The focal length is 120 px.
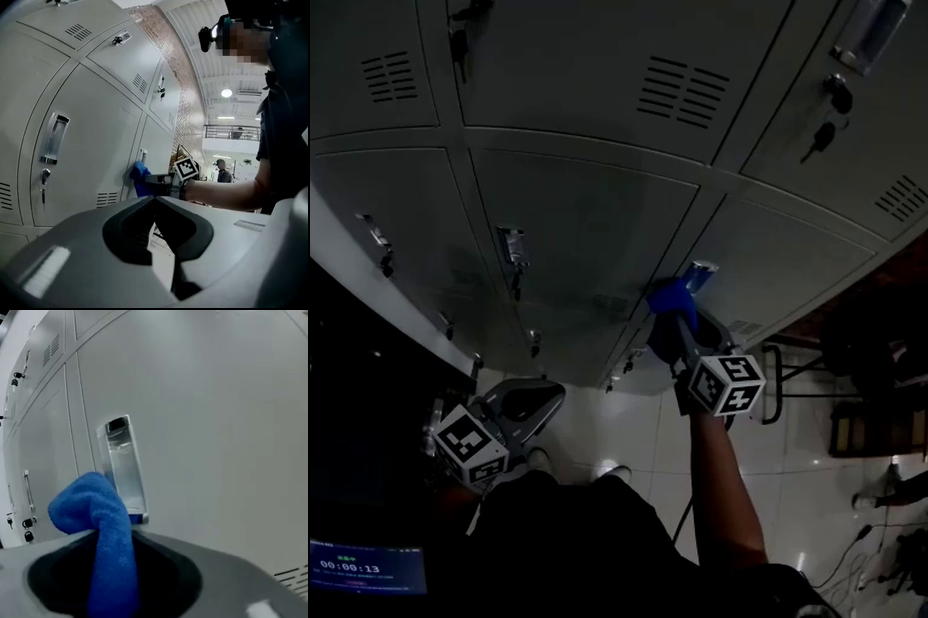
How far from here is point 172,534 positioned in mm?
114

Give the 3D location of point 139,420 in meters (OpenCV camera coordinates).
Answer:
(-0.013, -0.042, 0.119)

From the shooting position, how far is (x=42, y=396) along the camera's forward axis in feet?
0.564

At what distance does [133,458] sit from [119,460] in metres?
0.015

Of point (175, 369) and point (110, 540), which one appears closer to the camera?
point (110, 540)

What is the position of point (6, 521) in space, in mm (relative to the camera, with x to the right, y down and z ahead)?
(-632, 265, 270)

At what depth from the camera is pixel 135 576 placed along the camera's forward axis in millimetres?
71

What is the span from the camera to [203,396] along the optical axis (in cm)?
10.2

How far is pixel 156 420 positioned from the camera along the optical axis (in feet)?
0.375

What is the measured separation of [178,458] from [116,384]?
104 mm

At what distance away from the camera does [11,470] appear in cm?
27.2

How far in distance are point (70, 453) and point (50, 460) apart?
0.196 feet

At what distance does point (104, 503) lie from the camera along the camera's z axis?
3.69 inches

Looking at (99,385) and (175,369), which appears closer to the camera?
(175,369)

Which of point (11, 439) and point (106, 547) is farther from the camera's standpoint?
point (11, 439)

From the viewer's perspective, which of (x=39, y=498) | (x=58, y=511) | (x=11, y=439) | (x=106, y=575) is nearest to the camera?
(x=106, y=575)

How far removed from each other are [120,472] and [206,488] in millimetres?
82

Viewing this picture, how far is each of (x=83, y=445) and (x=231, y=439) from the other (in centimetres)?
15.7

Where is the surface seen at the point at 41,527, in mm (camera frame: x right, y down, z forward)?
(-259, 157, 199)

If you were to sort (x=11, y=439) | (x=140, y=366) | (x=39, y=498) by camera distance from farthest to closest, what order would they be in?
(x=11, y=439) → (x=39, y=498) → (x=140, y=366)

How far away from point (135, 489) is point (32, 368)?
438 millimetres

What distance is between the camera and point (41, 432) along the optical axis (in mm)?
175

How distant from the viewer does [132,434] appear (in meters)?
0.121
